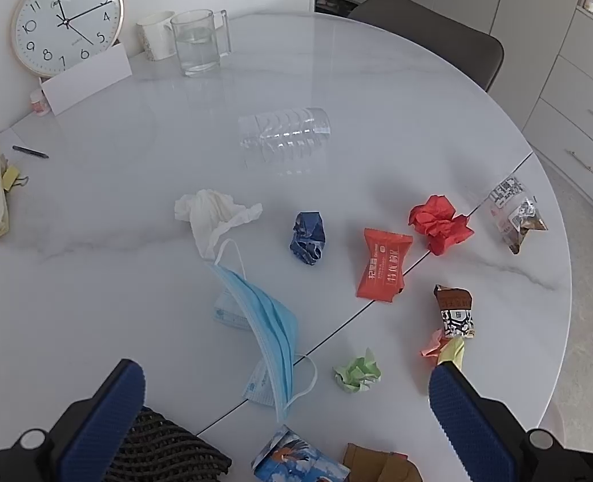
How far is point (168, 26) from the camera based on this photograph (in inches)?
24.44

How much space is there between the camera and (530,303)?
36.4 centimetres

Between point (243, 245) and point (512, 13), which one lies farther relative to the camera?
point (512, 13)

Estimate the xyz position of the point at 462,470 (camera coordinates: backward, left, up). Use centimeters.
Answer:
(-26.1, -16.5, -21.9)

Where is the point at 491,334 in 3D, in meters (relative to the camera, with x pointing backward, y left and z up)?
(-0.343, -0.222, -0.101)

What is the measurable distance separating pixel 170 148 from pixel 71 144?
21.4cm

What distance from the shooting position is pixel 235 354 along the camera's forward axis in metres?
0.330

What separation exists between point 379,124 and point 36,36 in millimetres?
717

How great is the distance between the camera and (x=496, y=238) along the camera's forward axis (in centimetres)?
41.7

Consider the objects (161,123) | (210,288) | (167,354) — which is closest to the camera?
(167,354)

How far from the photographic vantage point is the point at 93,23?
552 millimetres

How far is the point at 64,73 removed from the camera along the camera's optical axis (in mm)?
535

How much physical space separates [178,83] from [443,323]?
2.023ft

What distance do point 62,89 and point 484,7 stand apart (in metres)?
2.006

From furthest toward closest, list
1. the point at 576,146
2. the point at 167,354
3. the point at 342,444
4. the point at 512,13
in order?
the point at 576,146 → the point at 512,13 → the point at 167,354 → the point at 342,444

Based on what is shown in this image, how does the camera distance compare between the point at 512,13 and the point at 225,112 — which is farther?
the point at 512,13

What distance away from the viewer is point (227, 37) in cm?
62.5

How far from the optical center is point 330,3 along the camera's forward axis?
229.9 centimetres

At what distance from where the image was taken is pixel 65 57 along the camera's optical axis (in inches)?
22.18

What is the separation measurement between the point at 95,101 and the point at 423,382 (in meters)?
0.746

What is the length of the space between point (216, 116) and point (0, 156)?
1.366 ft

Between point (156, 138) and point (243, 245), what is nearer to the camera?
point (243, 245)

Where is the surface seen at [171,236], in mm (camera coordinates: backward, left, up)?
(-408, 151, 7)
